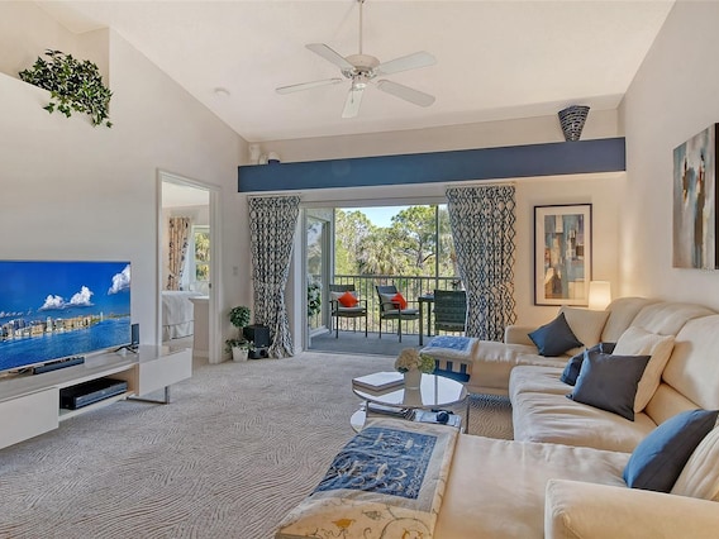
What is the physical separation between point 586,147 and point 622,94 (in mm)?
558

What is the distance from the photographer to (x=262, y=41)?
3678mm

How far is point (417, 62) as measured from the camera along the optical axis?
268 centimetres

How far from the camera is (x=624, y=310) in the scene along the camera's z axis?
136 inches

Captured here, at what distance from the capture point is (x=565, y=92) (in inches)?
169

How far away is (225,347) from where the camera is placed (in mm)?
5261

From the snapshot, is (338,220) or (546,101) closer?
(546,101)

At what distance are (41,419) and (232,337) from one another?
2.89 meters

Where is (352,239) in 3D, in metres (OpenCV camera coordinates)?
(-0.14, -0.55, 7.94)

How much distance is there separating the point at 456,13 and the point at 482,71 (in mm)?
823

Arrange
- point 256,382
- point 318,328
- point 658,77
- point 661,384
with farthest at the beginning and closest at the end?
point 318,328
point 256,382
point 658,77
point 661,384

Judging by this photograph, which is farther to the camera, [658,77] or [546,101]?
[546,101]

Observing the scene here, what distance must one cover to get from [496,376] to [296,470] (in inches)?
71.6

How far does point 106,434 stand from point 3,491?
766mm

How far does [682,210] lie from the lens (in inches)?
118

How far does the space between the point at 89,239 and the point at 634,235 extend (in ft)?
15.9

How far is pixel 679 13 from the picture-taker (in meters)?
3.02

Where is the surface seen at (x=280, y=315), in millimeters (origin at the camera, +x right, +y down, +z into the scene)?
(-1041, 605, 5546)

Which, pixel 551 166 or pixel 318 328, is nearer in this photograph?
pixel 551 166

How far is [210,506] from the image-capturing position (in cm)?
213

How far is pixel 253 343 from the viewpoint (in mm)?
5327

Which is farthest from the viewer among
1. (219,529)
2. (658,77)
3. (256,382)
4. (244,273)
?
(244,273)

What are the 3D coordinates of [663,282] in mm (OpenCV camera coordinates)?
(2364, 104, 3428)
